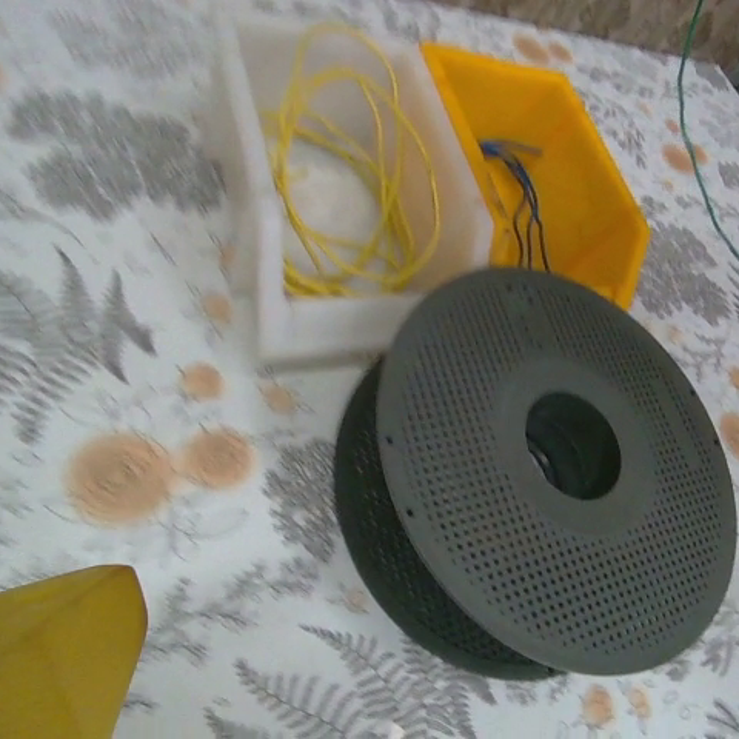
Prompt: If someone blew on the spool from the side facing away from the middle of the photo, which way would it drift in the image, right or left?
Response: Left

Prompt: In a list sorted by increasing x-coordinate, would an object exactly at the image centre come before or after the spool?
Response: Before

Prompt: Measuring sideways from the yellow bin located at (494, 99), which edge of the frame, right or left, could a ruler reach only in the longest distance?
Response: Left

